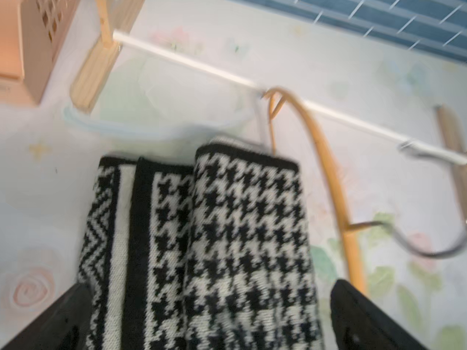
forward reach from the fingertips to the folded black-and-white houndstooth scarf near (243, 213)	5.3 inches
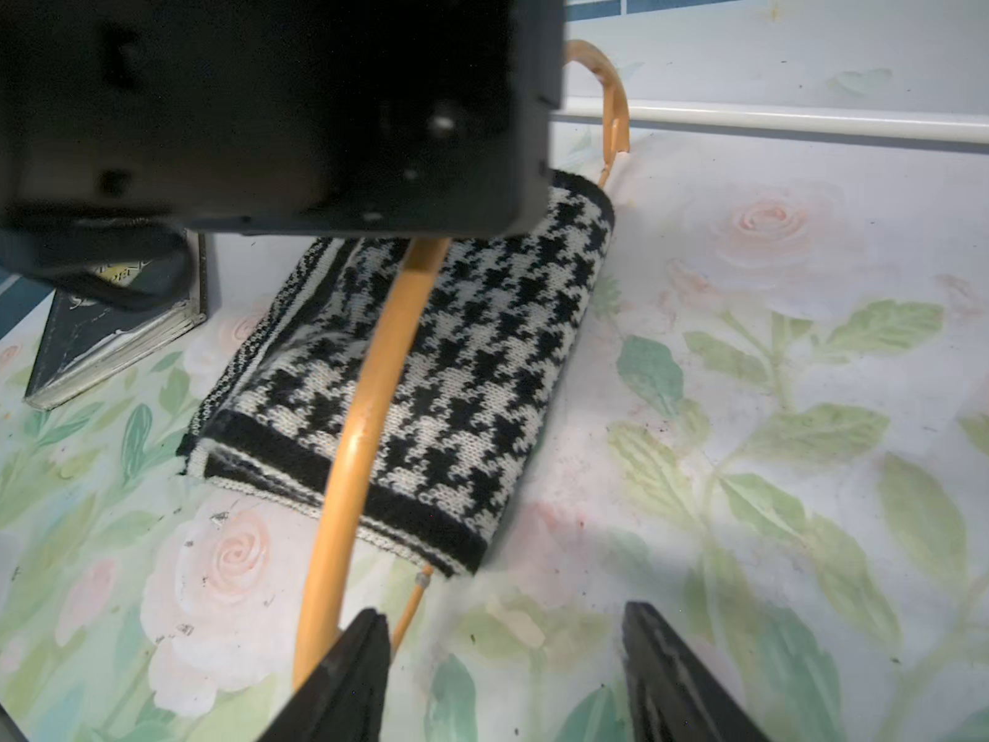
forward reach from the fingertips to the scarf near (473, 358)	5.0 inches
